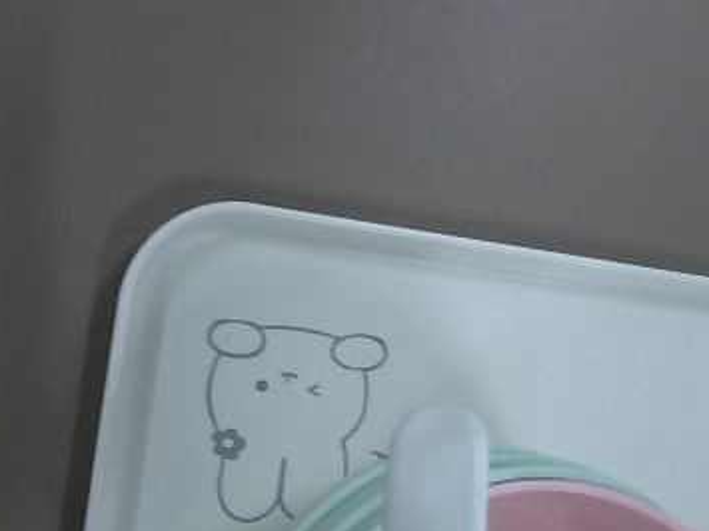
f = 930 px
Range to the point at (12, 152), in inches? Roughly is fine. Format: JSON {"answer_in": 11}
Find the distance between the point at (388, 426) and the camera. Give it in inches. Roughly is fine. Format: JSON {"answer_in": 12}
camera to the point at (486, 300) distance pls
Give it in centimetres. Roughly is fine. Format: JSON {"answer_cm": 32}
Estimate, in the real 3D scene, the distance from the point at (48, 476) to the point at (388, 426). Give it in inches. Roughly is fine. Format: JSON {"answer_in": 4}
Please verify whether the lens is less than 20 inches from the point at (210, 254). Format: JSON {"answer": true}
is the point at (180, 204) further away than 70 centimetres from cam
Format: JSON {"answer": false}
